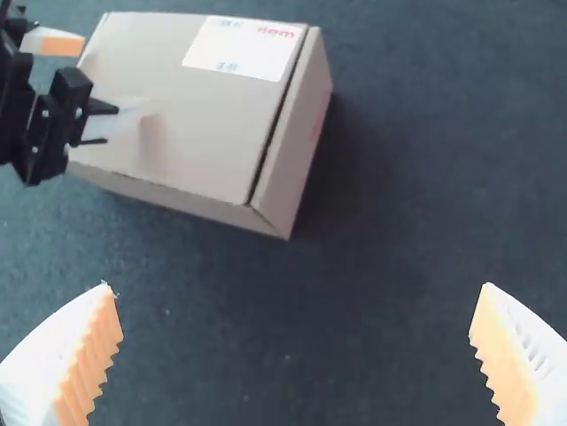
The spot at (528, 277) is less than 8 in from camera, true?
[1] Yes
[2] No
[2] No

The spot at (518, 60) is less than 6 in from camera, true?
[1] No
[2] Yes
[1] No

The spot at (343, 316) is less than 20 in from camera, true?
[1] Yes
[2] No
[1] Yes

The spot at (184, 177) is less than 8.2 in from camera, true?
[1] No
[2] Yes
[1] No

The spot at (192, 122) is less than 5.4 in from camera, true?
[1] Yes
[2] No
[2] No

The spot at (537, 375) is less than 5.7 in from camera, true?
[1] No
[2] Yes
[2] Yes

